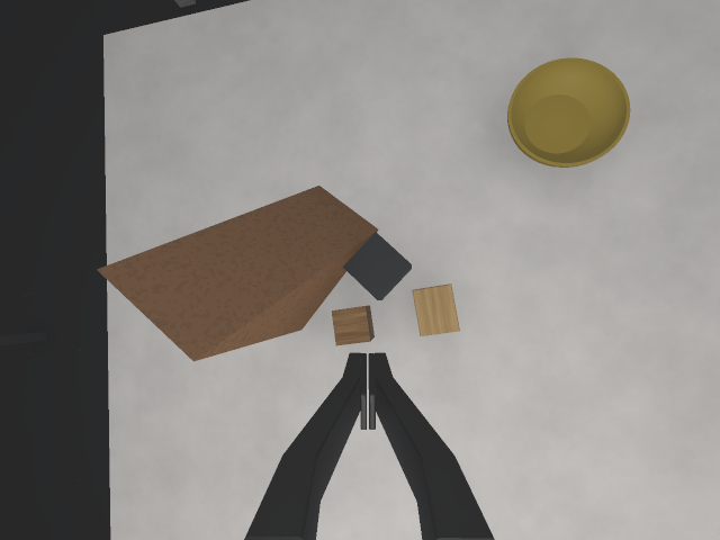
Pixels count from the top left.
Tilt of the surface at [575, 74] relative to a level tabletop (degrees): 51
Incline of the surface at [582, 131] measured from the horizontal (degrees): 1
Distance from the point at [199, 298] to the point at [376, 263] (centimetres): 14
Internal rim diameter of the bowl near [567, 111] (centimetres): 9
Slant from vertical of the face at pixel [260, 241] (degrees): 37
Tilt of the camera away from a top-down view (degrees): 10
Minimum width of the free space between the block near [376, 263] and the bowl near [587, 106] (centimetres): 14
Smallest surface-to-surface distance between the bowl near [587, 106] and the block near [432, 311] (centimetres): 13
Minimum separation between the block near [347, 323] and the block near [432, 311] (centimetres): 4
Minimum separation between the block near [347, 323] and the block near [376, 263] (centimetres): 1
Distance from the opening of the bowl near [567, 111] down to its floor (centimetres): 2
